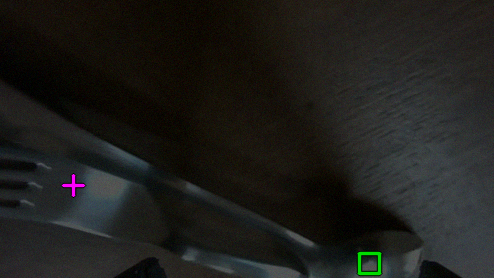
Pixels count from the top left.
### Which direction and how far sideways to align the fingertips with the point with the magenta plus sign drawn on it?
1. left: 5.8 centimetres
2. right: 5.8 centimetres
1. left: 5.8 centimetres

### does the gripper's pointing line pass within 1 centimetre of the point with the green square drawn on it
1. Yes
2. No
2. No

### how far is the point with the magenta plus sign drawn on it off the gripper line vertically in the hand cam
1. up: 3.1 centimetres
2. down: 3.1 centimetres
1. up: 3.1 centimetres

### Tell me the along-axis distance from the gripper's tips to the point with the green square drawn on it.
1.6 centimetres

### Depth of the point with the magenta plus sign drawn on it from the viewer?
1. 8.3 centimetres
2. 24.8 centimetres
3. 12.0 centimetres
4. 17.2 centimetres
1. 8.3 centimetres

